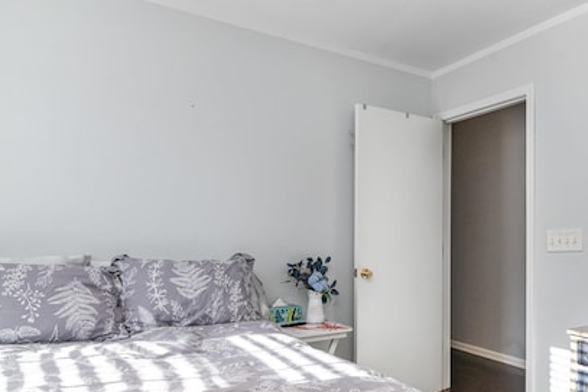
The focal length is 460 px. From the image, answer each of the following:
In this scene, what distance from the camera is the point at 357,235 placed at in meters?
3.18

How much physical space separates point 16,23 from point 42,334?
1593 millimetres

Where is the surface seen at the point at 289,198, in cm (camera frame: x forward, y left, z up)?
(317, 2, -3)

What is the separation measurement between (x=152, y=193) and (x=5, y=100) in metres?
0.80

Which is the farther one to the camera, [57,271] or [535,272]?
[535,272]

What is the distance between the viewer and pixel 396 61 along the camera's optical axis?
11.8 ft

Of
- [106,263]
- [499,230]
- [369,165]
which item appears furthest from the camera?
[499,230]

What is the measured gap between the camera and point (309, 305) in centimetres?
302

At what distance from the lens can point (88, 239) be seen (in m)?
2.63

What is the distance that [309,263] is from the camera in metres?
3.10

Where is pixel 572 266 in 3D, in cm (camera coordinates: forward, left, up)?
(250, -165, -42)

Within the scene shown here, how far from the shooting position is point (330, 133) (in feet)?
11.0

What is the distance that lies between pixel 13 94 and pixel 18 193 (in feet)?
1.61

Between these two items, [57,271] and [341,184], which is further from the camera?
[341,184]

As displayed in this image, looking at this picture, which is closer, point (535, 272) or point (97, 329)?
point (97, 329)

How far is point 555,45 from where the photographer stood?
2.72m

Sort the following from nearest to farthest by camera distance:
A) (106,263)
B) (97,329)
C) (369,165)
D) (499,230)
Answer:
(97,329) < (106,263) < (369,165) < (499,230)

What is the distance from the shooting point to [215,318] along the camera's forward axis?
2.33m

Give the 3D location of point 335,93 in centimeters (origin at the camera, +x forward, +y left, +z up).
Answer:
(341, -32, 74)

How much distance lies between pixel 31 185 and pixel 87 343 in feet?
3.21

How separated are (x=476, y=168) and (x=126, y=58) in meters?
3.41

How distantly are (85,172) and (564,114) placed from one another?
2.76m

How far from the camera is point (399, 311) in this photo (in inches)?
128
